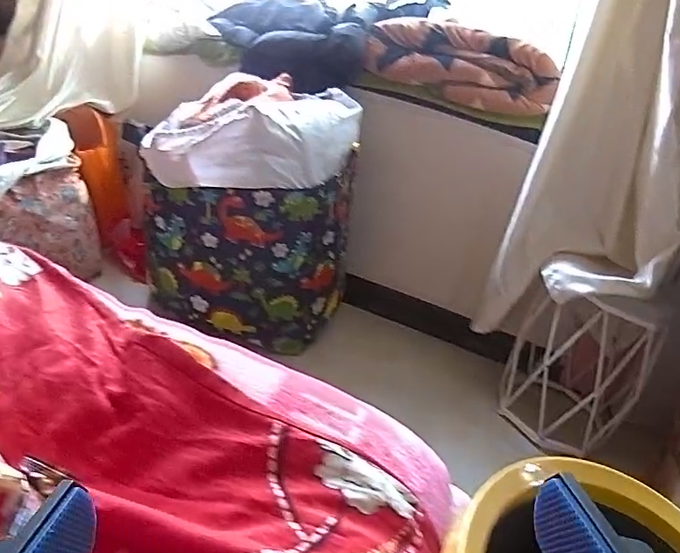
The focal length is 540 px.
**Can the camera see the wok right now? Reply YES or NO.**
NO.

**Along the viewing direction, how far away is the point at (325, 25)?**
The point at (325, 25) appears at a camera distance of 143 centimetres.

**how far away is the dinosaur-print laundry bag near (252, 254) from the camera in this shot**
From the lens, the dinosaur-print laundry bag near (252, 254) is about 120 centimetres away.

